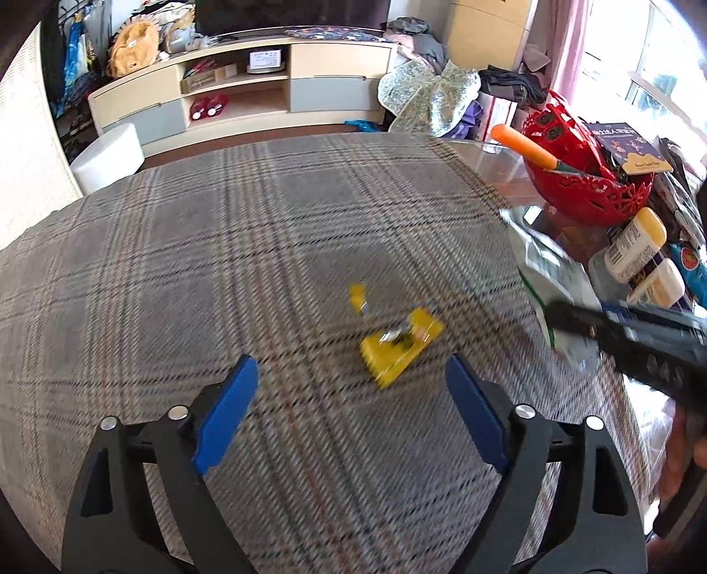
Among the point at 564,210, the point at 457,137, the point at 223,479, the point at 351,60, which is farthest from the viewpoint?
the point at 457,137

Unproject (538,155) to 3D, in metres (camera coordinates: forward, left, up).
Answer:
(0.223, -0.203, 0.142)

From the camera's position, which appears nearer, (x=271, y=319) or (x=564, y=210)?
(x=271, y=319)

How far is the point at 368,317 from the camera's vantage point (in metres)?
0.161

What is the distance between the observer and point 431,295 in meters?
0.176

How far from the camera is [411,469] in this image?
0.112 meters

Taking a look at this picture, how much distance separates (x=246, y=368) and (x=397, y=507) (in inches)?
3.95

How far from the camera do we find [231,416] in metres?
0.081

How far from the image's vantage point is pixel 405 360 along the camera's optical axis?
14.1 cm

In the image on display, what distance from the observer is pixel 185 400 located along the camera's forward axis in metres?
0.118

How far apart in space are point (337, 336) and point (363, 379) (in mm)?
29

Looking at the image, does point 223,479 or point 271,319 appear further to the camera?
point 271,319

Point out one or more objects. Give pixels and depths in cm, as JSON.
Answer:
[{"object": "TV cabinet", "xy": [264, 97], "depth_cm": 114.9}, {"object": "plaid tablecloth", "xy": [220, 264], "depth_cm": 17.1}, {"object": "torn yellow candy wrapper", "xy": [400, 348], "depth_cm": 14.3}]

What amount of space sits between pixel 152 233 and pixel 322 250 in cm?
14.9

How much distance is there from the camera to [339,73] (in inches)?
38.04

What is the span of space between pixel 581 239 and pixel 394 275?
0.284 meters

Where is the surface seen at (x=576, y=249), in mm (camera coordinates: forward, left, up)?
(249, -274, 43)

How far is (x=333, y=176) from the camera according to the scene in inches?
9.51
